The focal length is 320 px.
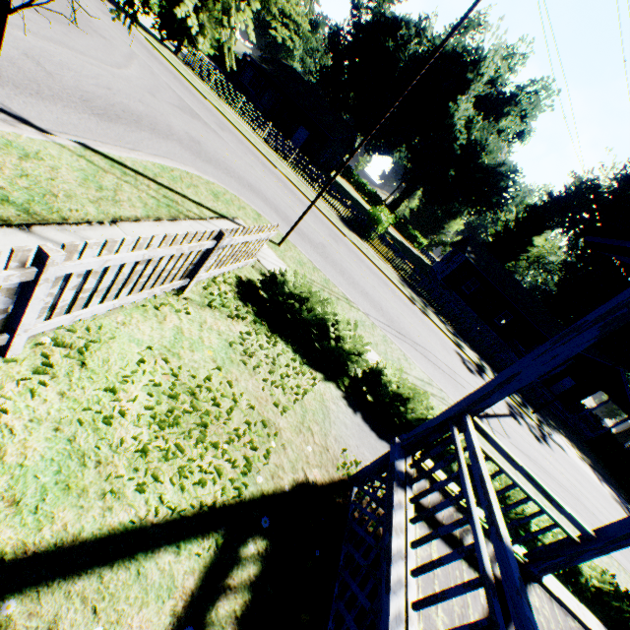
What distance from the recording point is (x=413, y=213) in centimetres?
6831

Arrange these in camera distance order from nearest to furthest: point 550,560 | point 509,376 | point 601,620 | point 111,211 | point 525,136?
1. point 509,376
2. point 550,560
3. point 111,211
4. point 601,620
5. point 525,136

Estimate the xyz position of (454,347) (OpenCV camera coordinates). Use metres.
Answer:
(8.08, 1.91, 18.27)

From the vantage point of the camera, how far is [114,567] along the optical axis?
2410mm

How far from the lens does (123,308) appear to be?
13.5ft

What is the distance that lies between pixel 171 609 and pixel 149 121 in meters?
11.4

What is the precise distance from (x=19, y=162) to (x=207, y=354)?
3.83 metres

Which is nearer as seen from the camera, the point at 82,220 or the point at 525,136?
the point at 82,220

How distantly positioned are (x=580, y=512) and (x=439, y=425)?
13.8 meters

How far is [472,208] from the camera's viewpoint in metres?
40.5

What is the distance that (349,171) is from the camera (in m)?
60.4

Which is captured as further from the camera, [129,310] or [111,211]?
[111,211]

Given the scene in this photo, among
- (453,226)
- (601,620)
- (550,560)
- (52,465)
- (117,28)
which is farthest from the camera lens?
(453,226)

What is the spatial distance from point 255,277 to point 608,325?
6.07m

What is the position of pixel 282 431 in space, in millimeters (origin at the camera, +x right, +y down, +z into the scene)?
(-476, 1685, 4551)

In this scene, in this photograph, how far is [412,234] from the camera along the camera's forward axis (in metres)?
60.8

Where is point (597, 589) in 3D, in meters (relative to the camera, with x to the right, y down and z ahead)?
(6.11, 5.94, 6.83)

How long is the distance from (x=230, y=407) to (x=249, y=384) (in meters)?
0.61

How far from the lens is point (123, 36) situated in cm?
1498

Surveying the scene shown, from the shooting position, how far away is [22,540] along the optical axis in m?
2.19

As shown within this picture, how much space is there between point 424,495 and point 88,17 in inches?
793

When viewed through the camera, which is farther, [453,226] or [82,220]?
[453,226]

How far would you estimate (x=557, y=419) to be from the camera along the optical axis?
28641mm
